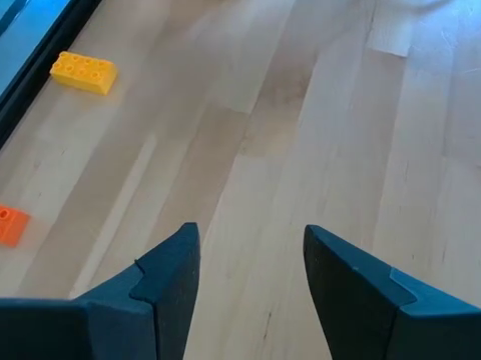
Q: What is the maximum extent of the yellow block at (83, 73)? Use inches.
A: It's about 2.8 in long.
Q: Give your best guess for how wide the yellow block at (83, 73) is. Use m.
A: Maybe 0.039 m.
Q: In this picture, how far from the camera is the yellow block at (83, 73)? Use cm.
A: It's 35.5 cm away.
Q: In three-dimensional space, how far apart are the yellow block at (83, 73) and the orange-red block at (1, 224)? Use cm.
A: approx 17.7 cm
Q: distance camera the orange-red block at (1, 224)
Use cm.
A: Roughly 29.2 cm from the viewpoint.
